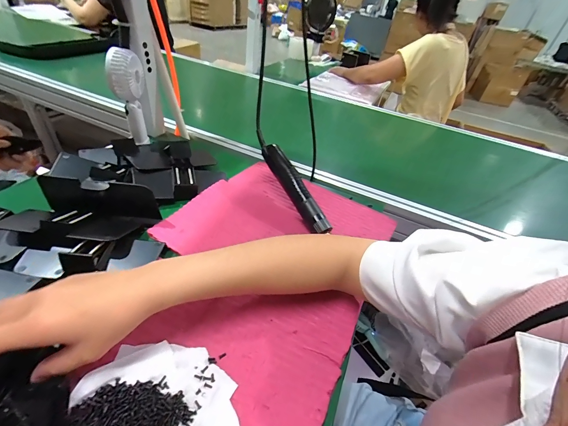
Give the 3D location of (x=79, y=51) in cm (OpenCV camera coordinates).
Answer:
(-77.8, -61.6, 104.5)

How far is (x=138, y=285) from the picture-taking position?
24.8 cm

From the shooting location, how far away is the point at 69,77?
107.3 centimetres

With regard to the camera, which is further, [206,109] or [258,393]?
[206,109]

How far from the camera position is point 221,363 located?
28.8 cm

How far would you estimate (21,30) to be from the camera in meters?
1.53

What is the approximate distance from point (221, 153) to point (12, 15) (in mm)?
1968

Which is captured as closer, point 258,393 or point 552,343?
point 552,343

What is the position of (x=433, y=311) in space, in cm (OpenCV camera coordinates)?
(13.3, 8.7, 24.5)

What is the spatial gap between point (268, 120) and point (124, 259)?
117.4cm

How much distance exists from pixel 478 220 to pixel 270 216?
135.6 centimetres

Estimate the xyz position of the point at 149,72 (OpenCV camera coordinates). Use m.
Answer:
(-0.286, -0.299, 0.583)

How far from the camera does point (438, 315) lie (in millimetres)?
243

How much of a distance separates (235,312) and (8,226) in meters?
0.33

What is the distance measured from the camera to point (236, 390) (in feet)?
0.89

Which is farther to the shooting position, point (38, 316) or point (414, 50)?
point (414, 50)

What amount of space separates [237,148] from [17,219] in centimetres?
42.7

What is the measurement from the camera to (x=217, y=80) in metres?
1.35

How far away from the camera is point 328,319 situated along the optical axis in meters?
0.34

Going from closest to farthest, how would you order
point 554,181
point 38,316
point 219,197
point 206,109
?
point 38,316
point 219,197
point 554,181
point 206,109

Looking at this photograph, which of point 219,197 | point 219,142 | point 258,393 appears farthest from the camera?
point 219,142

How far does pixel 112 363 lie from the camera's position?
0.889ft

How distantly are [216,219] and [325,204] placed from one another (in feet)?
0.68
